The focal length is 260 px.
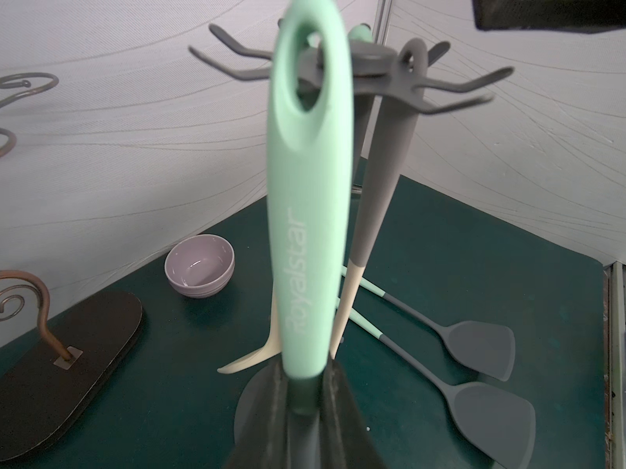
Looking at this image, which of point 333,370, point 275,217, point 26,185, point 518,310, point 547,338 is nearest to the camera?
point 275,217

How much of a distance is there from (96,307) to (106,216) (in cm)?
13.9

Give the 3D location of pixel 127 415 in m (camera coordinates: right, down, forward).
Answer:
(-0.242, 0.221, 0.342)

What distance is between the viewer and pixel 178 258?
0.461m

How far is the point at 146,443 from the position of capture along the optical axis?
0.324 meters

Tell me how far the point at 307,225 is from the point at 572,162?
81.6 centimetres

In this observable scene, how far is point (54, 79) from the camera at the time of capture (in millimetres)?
284

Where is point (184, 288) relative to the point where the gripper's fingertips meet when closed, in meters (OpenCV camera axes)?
(-0.200, 0.032, 0.316)

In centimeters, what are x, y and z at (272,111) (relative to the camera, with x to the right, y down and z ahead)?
(-1.0, -2.7, 6.0)

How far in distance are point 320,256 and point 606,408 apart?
60.8cm

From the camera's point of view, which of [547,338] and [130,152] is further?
[547,338]

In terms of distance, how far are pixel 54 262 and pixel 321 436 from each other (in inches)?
19.17

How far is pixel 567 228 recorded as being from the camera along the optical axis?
2.196 ft

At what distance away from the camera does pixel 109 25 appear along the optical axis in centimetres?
31.6

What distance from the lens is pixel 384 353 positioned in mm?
435

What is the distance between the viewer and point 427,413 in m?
0.384

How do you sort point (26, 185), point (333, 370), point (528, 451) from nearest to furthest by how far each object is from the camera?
point (333, 370) < point (26, 185) < point (528, 451)

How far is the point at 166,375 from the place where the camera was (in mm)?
377

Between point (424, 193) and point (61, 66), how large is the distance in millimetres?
782

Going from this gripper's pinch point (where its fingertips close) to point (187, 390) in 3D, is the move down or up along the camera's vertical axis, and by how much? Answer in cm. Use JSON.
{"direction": "down", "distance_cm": 15.6}

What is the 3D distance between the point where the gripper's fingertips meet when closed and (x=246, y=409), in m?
0.325

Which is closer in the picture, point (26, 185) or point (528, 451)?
point (26, 185)

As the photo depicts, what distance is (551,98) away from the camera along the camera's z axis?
581 millimetres

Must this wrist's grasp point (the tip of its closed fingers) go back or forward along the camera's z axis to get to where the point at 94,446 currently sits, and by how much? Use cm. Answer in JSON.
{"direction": "forward", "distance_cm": 22.0}

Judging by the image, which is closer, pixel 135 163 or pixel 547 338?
pixel 135 163

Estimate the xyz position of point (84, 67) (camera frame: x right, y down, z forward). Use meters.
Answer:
(-0.284, -0.195, 0.311)

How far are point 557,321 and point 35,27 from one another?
868mm
